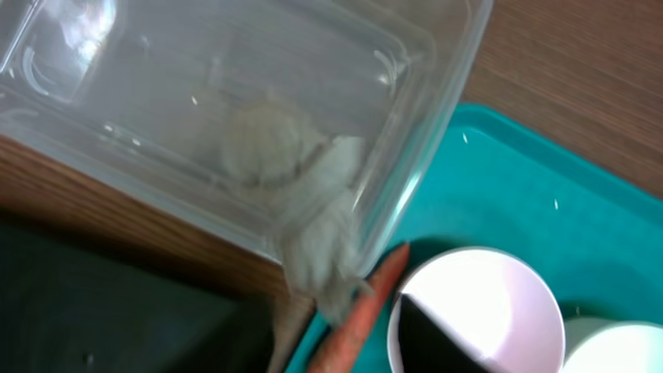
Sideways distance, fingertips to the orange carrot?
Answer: 0.4 centimeters to the right.
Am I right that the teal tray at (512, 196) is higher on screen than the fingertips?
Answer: Yes.
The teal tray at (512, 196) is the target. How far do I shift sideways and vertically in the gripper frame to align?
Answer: 14.6 centimeters to the right, 5.4 centimeters down.
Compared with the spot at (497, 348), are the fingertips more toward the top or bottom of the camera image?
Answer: Top.
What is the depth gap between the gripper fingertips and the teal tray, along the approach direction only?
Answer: 17.1 centimeters.
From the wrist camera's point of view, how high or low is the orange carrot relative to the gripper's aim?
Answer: 14.0 centimeters down.
